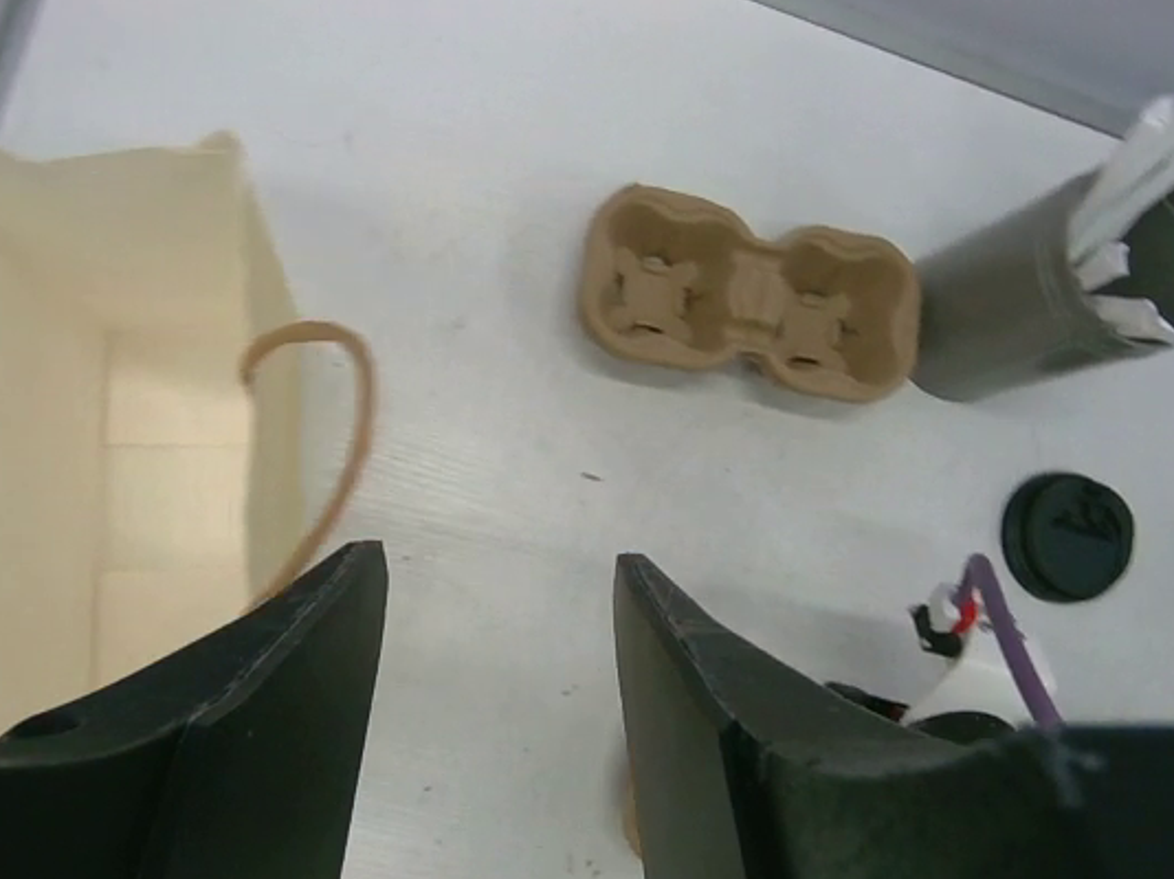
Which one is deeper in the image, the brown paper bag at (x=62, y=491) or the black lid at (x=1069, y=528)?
black lid
